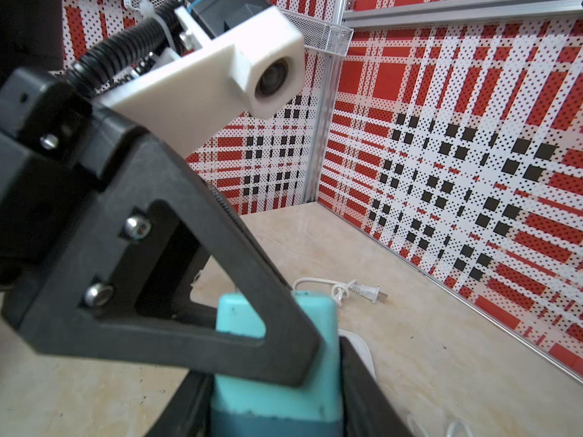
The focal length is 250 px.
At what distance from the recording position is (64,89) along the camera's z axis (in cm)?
6.5

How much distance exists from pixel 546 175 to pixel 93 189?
0.595 meters

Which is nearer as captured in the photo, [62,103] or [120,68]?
[62,103]

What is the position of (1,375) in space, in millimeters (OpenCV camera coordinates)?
(-329, 167, 263)

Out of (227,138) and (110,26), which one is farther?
(227,138)

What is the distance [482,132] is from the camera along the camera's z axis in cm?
48.9

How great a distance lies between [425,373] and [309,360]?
0.381 m

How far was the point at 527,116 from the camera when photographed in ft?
1.437

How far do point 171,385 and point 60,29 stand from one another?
0.327m

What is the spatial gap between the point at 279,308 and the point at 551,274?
22.92 inches

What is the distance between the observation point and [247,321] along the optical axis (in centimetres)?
7.9

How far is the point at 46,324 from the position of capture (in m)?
0.066

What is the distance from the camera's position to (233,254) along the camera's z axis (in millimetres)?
75

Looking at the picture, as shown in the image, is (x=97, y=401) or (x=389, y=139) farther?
(x=389, y=139)

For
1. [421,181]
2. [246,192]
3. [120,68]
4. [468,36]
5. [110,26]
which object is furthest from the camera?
[246,192]

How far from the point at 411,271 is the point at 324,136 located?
0.424m

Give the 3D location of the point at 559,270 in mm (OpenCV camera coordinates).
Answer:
(434, 79, 451)

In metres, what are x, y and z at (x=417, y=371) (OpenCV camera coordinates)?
(0.172, 0.197, 0.370)

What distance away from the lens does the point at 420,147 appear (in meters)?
0.577

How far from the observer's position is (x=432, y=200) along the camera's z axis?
583 millimetres

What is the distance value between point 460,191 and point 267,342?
0.584 metres

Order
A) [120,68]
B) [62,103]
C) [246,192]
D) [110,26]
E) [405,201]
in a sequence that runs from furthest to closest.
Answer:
1. [246,192]
2. [405,201]
3. [110,26]
4. [120,68]
5. [62,103]

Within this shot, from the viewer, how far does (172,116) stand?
0.328 ft
